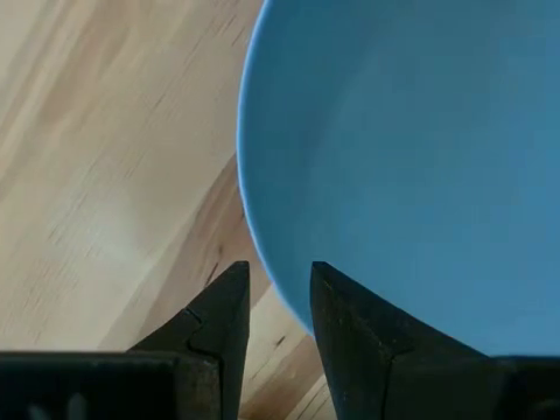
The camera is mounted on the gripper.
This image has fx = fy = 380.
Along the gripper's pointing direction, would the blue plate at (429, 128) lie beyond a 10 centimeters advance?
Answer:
no
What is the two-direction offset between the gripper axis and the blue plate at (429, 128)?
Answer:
right: 5.8 centimeters / up: 3.7 centimeters
